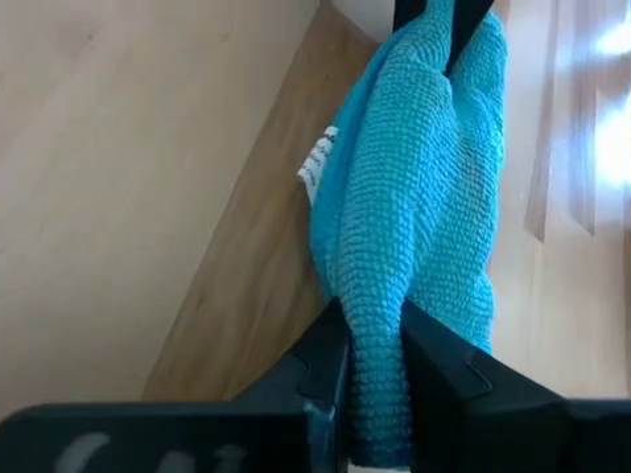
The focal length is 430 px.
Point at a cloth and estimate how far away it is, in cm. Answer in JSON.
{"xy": [404, 209], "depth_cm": 9.7}
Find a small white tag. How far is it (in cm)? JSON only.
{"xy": [310, 172], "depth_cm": 11.4}
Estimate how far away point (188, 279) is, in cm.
9.3
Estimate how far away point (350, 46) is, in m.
0.14
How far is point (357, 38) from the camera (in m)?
0.14
